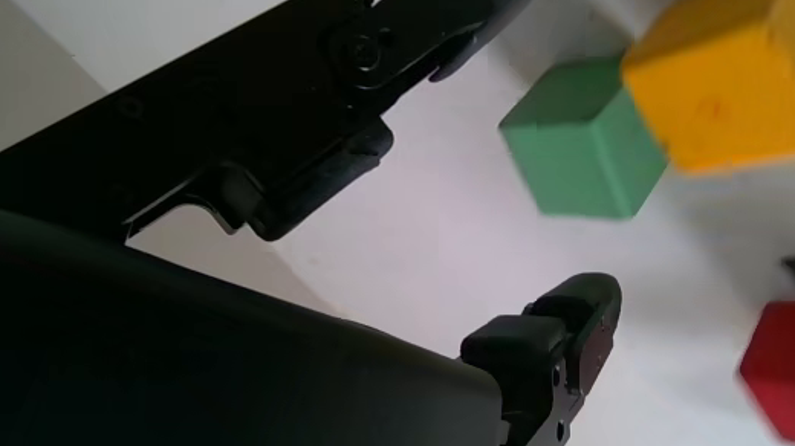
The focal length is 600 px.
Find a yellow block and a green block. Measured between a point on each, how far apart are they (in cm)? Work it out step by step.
Yellow block: pixel (746, 75), depth ≈ 16.9 cm
Green block: pixel (589, 159), depth ≈ 23.0 cm
Difference across the image ≈ 3.5 cm
Depth difference = 23.0 - 16.9 = 6.1 cm
Total distance = sqrt(difference across the image^2 + depth difference^2) = sqrt(3.5^2 + 6.1^2) = 7.0 cm
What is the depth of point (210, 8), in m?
0.409
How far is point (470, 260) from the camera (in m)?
0.437
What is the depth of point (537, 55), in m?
0.272
